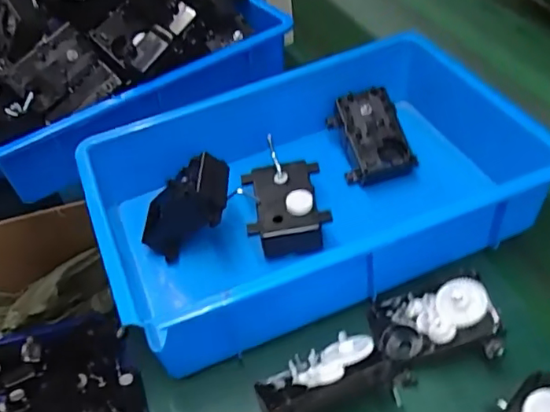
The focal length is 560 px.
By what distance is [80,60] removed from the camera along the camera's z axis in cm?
66.4

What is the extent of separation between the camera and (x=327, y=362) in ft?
1.42

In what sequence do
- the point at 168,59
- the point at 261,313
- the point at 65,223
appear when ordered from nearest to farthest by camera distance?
the point at 261,313
the point at 168,59
the point at 65,223

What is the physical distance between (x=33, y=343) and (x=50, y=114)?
27.24 inches

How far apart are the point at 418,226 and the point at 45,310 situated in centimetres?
92.5

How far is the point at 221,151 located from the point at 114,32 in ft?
0.66

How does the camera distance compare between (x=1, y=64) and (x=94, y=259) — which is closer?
(x=1, y=64)

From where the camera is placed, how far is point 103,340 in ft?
3.86

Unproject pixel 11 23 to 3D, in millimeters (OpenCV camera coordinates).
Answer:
(-315, -218, 665)

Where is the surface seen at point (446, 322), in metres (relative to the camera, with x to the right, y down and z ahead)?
(0.139, 0.094, 0.455)

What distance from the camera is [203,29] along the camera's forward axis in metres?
0.69

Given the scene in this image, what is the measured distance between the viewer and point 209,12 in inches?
27.59

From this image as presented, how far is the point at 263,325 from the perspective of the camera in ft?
1.55

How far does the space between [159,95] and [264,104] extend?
0.420 feet

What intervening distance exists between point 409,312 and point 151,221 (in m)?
0.27

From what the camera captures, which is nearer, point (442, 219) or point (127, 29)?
point (442, 219)

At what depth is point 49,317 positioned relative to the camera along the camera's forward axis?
3.896 feet

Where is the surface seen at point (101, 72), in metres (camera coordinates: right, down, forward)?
(-0.206, -0.159, 0.665)

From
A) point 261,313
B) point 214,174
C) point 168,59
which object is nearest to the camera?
point 261,313

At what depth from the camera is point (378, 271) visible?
48.0 cm

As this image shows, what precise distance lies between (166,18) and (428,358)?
480 mm

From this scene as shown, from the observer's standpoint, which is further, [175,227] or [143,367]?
[143,367]

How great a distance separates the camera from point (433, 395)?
45.3 cm
